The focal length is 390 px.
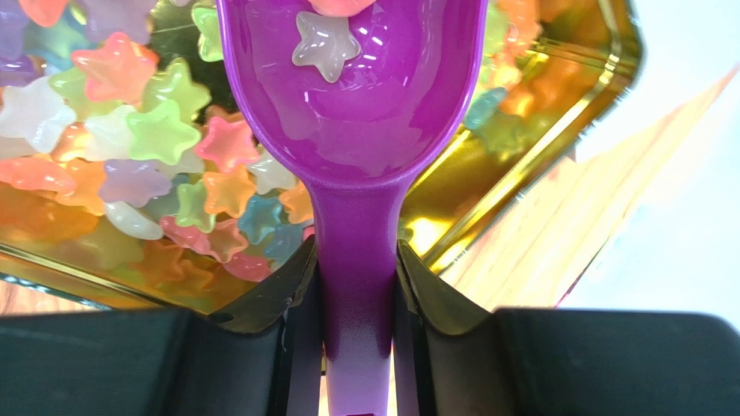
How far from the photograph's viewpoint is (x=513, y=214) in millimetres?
230

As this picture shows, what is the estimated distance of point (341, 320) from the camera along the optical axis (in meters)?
0.106

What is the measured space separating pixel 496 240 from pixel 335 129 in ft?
0.581

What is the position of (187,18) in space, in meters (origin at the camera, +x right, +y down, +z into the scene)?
(-0.054, -0.056, 0.111)

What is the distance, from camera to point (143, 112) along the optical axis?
11.9 centimetres

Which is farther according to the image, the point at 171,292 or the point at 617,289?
the point at 617,289

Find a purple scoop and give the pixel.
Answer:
(356, 89)

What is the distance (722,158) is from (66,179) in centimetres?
37.7

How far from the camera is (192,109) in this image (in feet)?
0.404

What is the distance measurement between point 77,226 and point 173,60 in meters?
0.067

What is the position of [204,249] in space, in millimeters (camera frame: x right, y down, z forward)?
(-65, 16, 150)

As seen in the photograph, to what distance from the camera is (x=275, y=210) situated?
15.2 centimetres

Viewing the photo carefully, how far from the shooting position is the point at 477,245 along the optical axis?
0.232 meters

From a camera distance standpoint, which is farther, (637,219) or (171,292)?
(637,219)

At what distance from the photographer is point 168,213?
0.138 metres

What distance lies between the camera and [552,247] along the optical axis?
0.263 m

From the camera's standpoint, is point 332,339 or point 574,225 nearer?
point 332,339

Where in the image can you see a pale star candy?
(324, 46)
